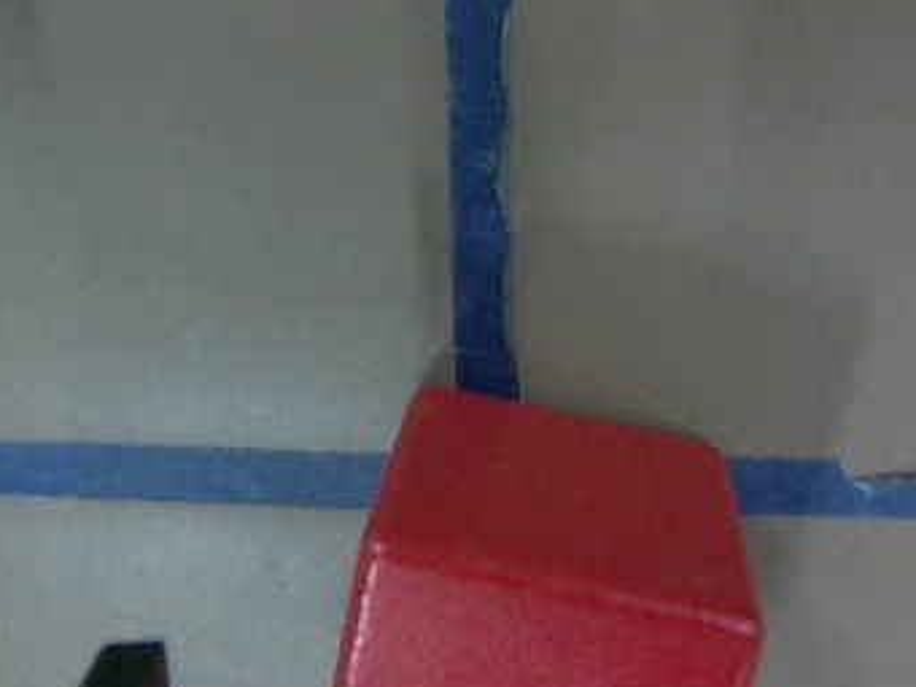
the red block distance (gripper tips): 1.2 centimeters
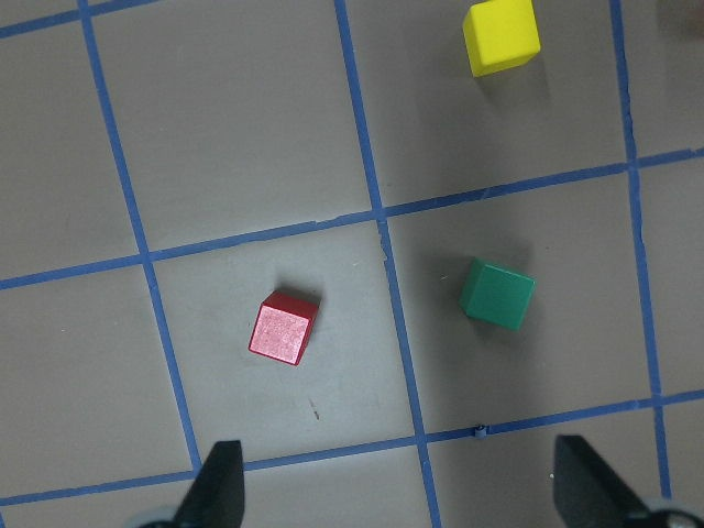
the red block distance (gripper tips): 31.1 centimeters
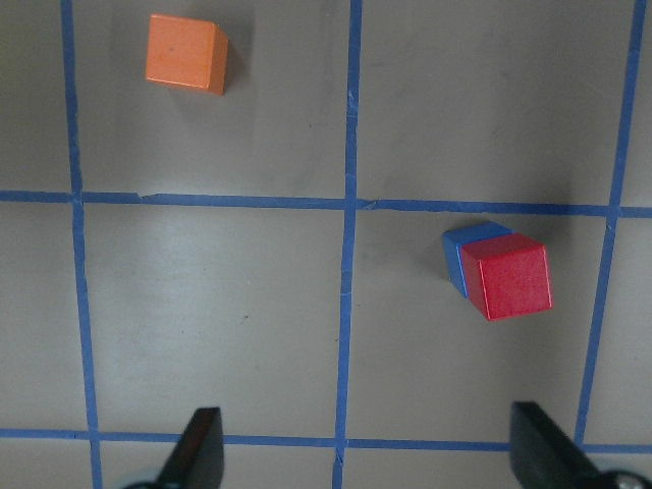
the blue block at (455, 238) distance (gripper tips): 26.6 centimeters
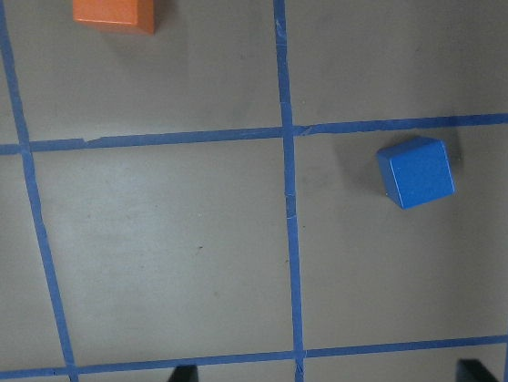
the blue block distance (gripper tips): 24.3 centimeters
